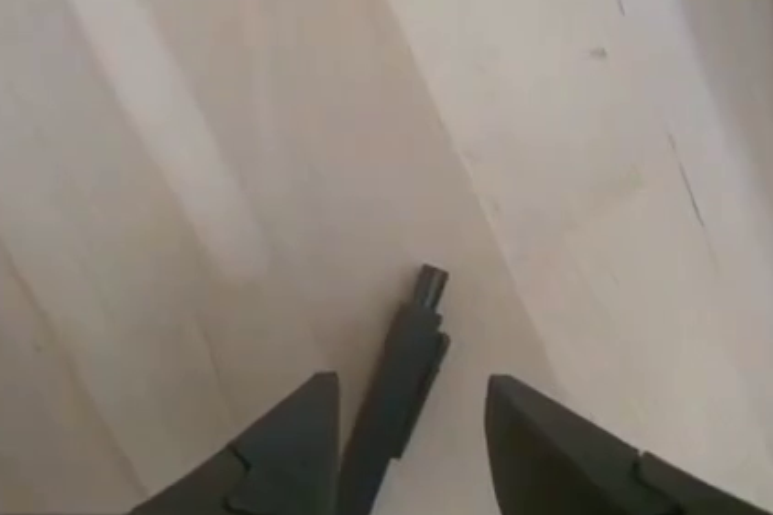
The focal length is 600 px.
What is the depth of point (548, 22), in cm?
14.1
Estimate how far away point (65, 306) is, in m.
0.121
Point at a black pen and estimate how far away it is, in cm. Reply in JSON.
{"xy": [394, 383], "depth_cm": 13.2}
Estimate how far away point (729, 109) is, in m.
0.154
